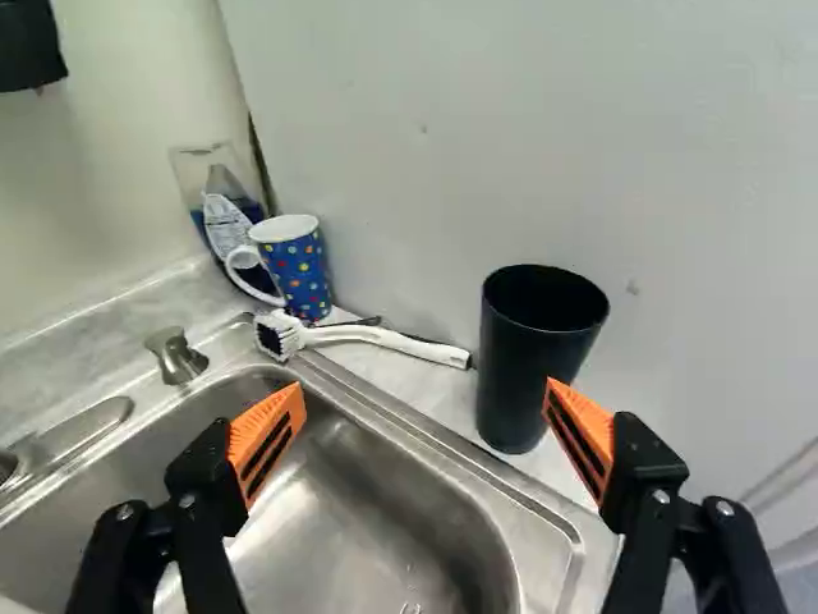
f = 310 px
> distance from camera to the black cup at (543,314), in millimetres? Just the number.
277
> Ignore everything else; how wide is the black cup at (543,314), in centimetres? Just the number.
7.4
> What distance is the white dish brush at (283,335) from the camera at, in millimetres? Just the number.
383
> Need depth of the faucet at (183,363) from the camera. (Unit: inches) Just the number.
15.0
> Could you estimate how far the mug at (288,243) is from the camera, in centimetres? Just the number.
37.8
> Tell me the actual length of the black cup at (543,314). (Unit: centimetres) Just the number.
16.9
